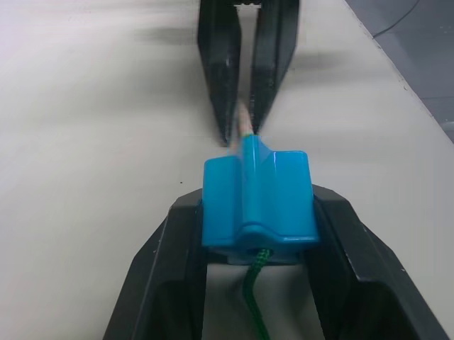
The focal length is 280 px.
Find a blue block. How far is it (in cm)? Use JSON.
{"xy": [257, 197], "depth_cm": 7.1}
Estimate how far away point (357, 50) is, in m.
0.15
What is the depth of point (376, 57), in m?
0.15
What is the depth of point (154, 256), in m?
0.06
